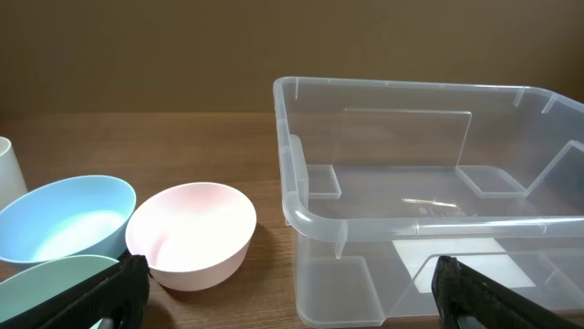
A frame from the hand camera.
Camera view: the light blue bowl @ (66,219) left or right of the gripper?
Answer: It's left for the light blue bowl @ (66,219).
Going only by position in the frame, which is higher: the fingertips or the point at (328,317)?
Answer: The fingertips are higher in the frame.
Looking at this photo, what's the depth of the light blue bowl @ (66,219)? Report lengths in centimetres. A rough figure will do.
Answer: It's about 33 centimetres away.
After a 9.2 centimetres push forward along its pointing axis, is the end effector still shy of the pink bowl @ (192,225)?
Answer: Yes
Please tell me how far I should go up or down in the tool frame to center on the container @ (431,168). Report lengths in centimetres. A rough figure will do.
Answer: The up/down offset of the container @ (431,168) from the tool axis, in the gripper's frame, is 14 centimetres down.
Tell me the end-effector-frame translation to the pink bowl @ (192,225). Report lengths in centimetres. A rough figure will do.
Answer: The fingertips will meet the pink bowl @ (192,225) after a gripper-frame move of 11 centimetres to the left, 13 centimetres down and 20 centimetres forward.
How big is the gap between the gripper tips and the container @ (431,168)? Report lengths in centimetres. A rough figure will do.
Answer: Estimated at 43 centimetres.
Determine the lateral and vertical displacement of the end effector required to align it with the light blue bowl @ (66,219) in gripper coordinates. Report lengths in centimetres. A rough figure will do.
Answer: Aligning the claw with the light blue bowl @ (66,219) in the tool frame takes 25 centimetres to the left and 13 centimetres down.
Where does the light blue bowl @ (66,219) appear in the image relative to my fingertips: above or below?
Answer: The light blue bowl @ (66,219) appears above the fingertips in the image.
